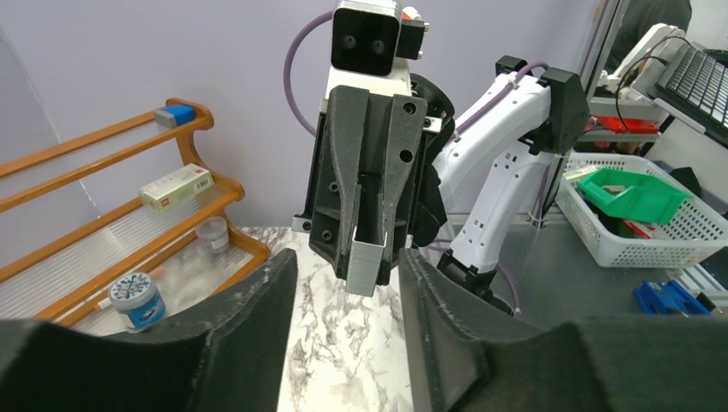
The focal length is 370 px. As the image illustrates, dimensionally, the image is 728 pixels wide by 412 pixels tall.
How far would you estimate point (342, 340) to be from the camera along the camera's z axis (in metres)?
0.620

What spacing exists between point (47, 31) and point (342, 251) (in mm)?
801

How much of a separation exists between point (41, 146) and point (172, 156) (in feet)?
0.805

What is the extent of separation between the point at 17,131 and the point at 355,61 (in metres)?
0.765

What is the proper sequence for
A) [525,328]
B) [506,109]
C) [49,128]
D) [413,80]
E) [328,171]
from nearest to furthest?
[525,328], [328,171], [413,80], [506,109], [49,128]

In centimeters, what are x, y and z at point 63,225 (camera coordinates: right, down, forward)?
(-59.3, 2.9, 71.7)

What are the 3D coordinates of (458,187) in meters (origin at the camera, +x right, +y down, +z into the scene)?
(0.096, -0.024, 0.393)

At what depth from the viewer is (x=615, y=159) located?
0.980 metres

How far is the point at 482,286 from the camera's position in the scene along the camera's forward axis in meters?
0.562

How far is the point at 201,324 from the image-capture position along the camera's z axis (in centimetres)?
7.4

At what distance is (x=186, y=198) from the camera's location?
65.9 cm

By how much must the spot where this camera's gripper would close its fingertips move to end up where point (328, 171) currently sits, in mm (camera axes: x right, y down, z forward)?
(-16, -42, 76)

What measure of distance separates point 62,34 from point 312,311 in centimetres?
65.9

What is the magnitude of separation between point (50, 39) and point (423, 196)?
74.5cm

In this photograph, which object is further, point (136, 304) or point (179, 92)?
point (179, 92)

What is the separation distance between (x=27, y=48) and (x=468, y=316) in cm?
91.3

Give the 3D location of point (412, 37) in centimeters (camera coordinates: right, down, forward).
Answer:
(2.9, -11.2, 24.0)

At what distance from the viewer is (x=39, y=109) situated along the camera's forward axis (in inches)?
28.16

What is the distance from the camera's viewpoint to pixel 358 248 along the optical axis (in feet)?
0.480

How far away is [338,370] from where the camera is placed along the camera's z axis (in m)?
0.579

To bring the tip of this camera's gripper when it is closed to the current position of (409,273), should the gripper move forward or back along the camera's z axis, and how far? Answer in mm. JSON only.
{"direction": "back", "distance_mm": 31}

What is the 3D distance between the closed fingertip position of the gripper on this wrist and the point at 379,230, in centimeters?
3.1

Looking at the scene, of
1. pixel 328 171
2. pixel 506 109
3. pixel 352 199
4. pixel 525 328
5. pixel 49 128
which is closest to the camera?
pixel 525 328

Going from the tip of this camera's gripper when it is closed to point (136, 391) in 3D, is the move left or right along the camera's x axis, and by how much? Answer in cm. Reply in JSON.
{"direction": "left", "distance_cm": 2.2}

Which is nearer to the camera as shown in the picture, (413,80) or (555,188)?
(413,80)

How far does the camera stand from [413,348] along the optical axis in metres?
0.108

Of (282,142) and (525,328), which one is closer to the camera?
(525,328)
